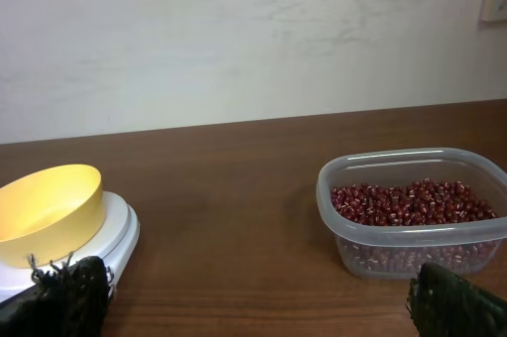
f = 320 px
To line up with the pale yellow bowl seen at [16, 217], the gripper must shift left.
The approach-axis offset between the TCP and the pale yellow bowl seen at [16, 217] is 21 centimetres.
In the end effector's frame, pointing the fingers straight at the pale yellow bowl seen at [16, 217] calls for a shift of 26 centimetres to the left and 13 centimetres down.
